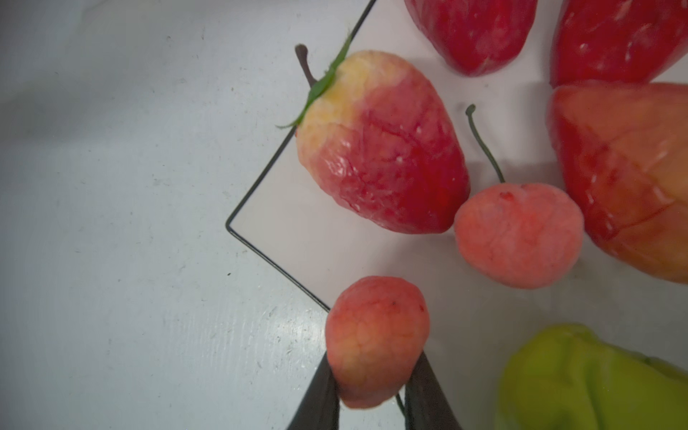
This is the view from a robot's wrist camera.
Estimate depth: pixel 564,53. 9.5 cm
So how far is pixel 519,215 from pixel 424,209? 3.0 cm
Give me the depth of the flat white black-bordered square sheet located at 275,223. 14.4 cm
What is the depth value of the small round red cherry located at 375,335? 7.5 cm
